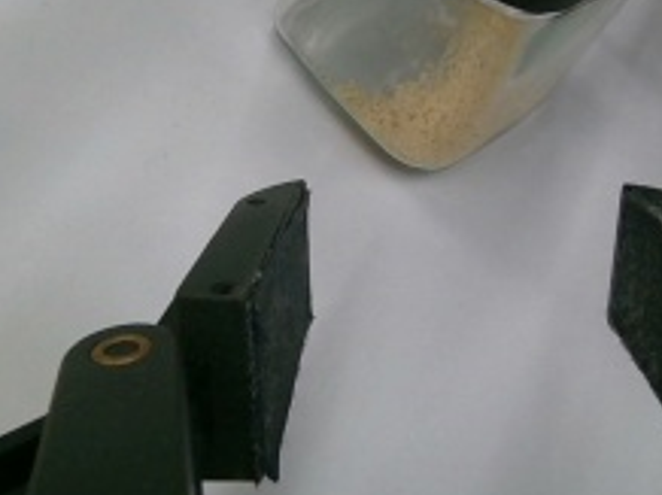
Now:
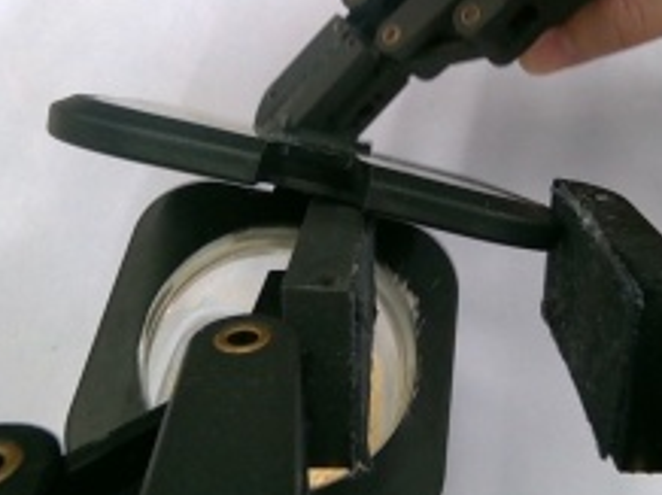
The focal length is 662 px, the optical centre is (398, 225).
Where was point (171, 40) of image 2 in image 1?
out of view
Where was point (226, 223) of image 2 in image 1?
out of view
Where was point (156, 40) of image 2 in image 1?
out of view
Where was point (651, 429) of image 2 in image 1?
on the gripper
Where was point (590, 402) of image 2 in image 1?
on the gripper
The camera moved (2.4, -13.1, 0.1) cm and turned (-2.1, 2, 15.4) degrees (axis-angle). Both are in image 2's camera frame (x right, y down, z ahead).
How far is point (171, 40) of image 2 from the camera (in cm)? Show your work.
In image 1: out of view, so can't triangulate
Depth ≈ 26.9 cm
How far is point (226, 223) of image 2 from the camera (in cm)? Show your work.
In image 1: out of view, so can't triangulate
Depth ≈ 14.9 cm
